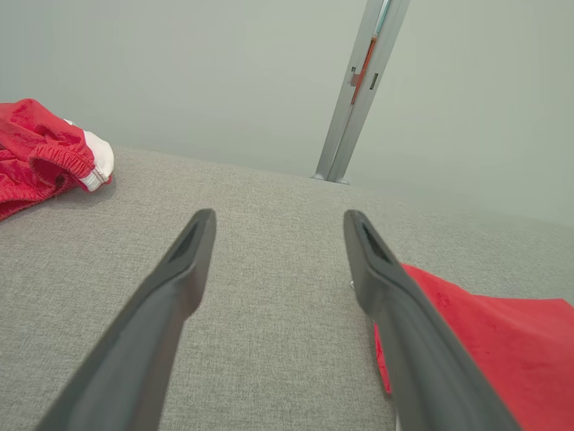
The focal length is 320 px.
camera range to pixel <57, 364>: 19 cm
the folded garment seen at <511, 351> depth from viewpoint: 24 cm
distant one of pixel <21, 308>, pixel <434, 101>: pixel <434, 101>
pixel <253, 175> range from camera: 46 cm
